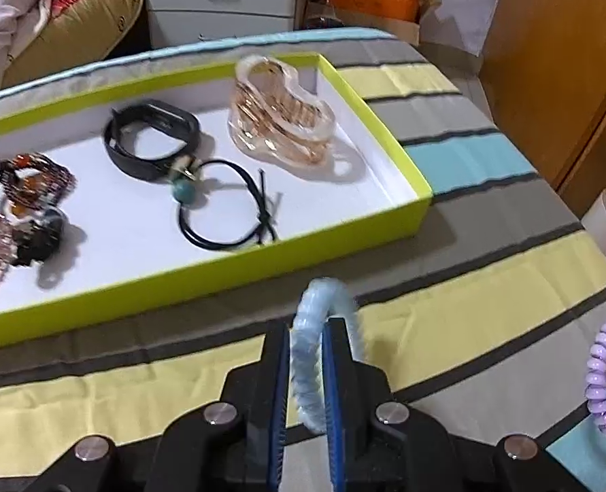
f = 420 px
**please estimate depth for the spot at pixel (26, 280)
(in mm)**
It's about 186 mm away.

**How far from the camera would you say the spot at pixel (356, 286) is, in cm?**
20.8 cm.

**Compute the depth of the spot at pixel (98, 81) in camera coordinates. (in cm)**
Its depth is about 29.7 cm.

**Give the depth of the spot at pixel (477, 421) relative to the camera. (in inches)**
Roughly 6.7 in.

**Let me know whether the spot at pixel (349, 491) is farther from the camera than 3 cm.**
yes

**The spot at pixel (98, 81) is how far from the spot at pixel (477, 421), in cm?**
Just about 35.4 cm.

